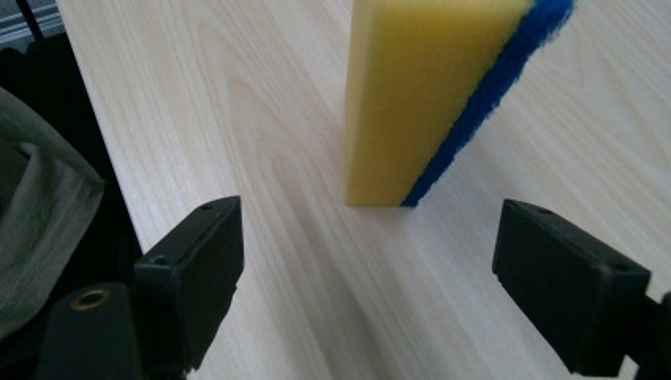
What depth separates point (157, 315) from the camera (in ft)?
0.213

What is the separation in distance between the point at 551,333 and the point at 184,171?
153 mm

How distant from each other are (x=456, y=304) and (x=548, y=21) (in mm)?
116

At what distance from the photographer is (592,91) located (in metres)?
0.181

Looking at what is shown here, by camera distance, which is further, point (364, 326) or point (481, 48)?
point (364, 326)

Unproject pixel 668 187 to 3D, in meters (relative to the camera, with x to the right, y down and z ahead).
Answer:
(0.160, -0.002, 0.164)

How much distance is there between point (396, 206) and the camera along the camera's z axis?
157mm

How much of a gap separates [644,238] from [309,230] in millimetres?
153

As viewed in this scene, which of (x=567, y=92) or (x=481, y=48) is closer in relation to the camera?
(x=481, y=48)

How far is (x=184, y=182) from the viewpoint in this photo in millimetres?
161

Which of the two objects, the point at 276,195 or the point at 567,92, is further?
the point at 567,92

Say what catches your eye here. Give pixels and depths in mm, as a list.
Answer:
- sponge [420, 95]: 79 mm

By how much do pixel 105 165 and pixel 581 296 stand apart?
32.3cm

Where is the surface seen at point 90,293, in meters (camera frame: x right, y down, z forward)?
(-0.045, 0.019, 0.062)

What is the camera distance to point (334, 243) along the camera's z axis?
153 mm

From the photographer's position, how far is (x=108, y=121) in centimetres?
17.0

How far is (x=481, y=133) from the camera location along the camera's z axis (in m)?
0.172

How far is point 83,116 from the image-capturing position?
11.33 inches
